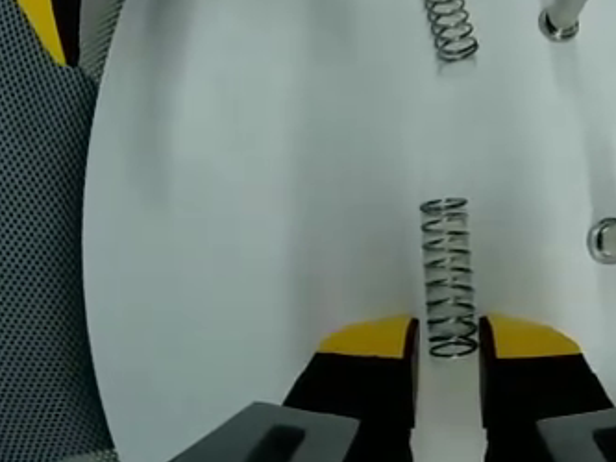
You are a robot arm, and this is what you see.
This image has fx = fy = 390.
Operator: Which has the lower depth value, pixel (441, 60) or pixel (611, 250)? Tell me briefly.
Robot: Should be pixel (611, 250).
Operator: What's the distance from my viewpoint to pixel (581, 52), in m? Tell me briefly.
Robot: Looks like 0.110 metres.
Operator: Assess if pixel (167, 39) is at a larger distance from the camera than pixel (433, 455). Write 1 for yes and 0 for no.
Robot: 1
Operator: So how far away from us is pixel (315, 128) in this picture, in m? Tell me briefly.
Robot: Somewhere near 0.142 metres.
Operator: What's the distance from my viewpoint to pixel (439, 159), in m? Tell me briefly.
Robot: Maybe 0.127 metres.
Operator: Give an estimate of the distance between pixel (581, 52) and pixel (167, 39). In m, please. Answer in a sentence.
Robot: It's about 0.190 metres.
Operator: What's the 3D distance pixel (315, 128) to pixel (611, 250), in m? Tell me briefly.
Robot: Best guess: 0.112 metres.
